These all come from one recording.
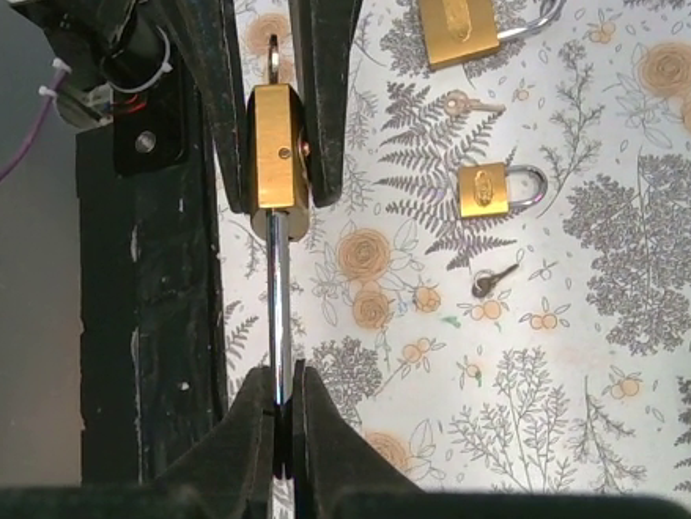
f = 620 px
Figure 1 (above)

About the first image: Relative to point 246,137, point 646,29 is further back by 31.7 centimetres.
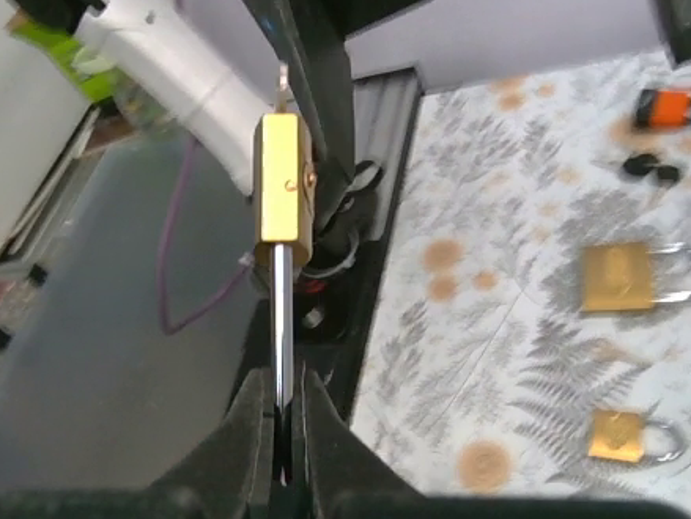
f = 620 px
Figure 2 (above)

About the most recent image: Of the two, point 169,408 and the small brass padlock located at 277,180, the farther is point 169,408.
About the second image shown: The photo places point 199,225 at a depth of 78.8 centimetres.
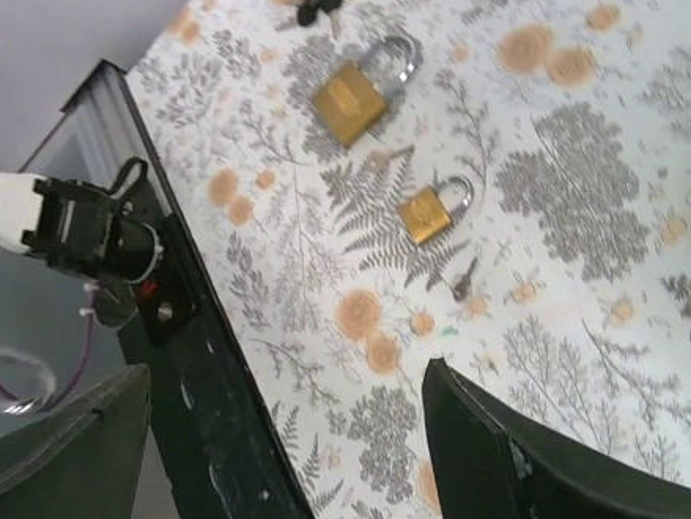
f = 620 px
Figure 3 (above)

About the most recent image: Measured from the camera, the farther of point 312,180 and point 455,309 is point 312,180.
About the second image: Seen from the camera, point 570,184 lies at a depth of 60.9 centimetres.
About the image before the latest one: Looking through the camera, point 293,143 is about 12.6 centimetres away.
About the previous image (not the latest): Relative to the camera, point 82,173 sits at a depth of 100.5 centimetres.
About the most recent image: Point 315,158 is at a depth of 56.6 centimetres.
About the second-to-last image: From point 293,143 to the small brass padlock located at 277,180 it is 0.8 centimetres.
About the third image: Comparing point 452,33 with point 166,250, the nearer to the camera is point 452,33.
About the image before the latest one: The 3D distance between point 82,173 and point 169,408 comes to 55.5 centimetres.
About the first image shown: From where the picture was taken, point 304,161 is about 13.3 centimetres away.
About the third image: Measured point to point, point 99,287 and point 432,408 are 62.1 centimetres apart.
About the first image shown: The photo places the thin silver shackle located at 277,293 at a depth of 12.8 centimetres.
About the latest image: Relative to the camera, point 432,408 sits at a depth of 14.5 centimetres.
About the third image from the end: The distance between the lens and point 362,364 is 43.3 centimetres.
